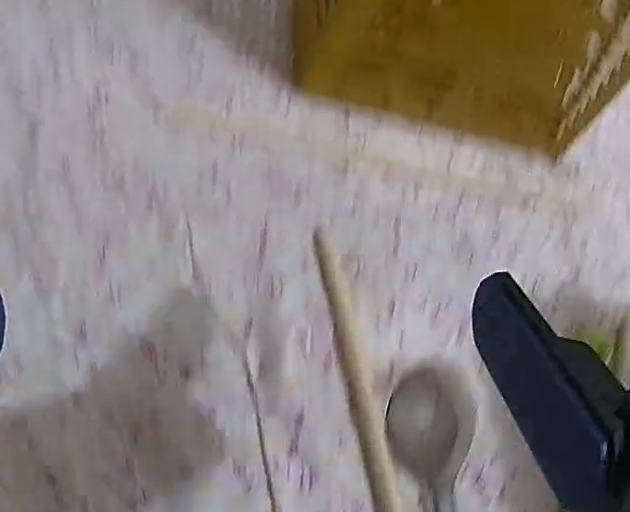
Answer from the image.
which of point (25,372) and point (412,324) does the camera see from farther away point (412,324)
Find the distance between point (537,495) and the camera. about 7.9 in
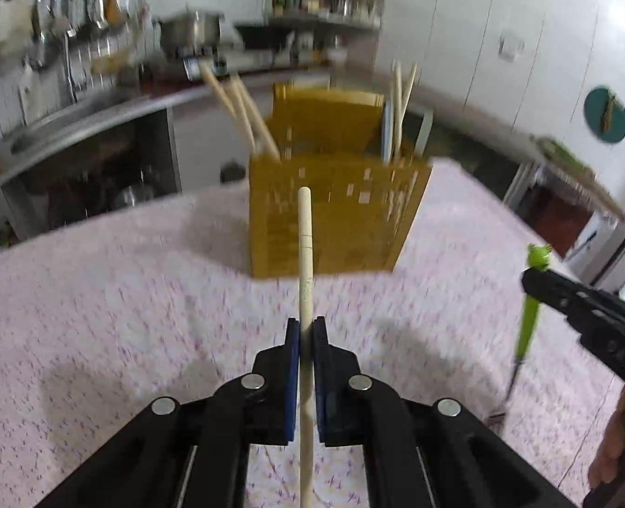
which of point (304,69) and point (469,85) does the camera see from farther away point (469,85)
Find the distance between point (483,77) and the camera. about 48.5 in
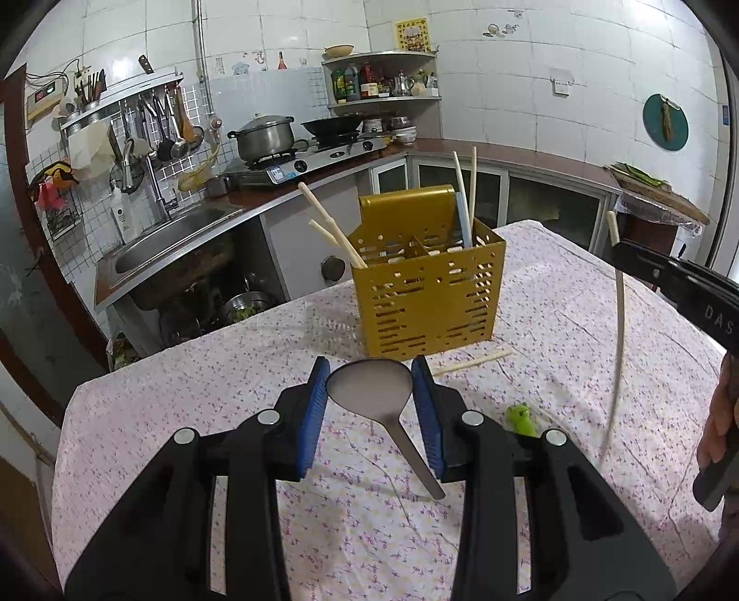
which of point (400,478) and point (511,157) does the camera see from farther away point (511,157)
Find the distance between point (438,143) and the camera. about 62.2 in
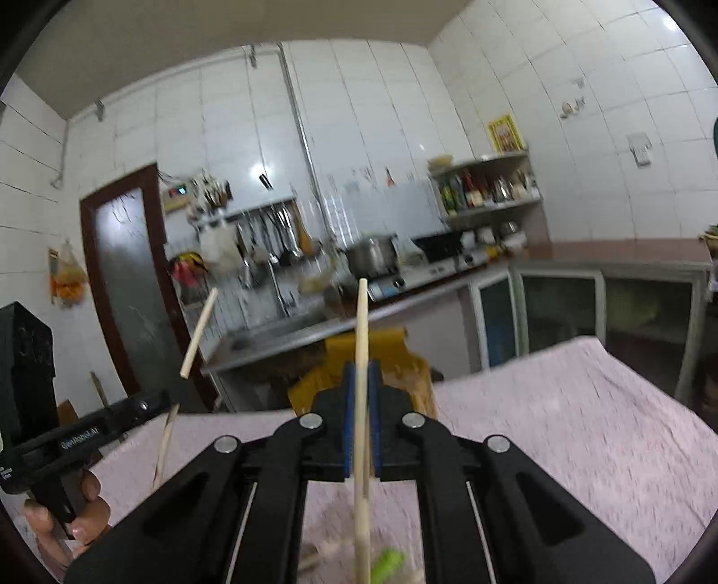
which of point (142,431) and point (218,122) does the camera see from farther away point (218,122)
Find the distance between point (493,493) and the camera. about 2.0 in
